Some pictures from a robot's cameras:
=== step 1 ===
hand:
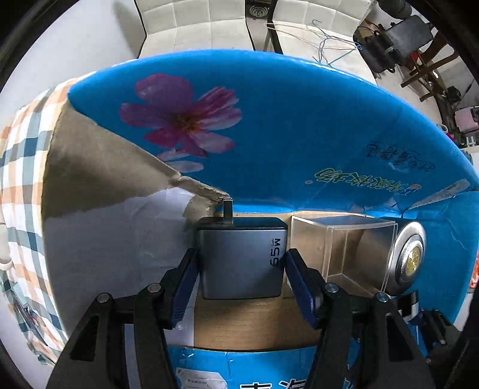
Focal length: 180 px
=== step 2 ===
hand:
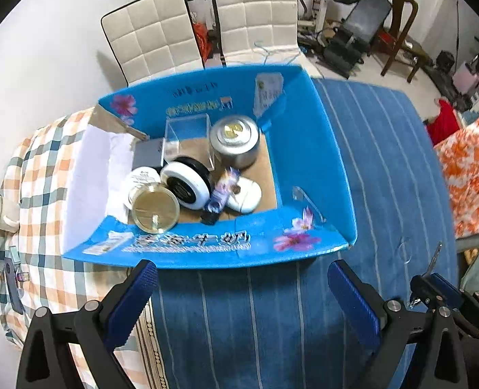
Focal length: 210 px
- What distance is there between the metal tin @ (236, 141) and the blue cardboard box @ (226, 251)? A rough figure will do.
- Around 14 cm, point to point.
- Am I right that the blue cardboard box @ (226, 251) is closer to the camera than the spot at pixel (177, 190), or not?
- Yes.
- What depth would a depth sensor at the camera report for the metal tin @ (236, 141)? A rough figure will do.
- 27 cm or so.
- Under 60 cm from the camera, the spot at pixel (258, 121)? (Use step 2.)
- Yes.
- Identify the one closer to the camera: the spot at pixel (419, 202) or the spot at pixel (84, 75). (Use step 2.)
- The nearer one is the spot at pixel (419, 202).
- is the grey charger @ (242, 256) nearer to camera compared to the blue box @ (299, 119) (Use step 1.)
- No.
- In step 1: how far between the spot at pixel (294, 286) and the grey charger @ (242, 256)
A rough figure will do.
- The distance is about 4 cm.
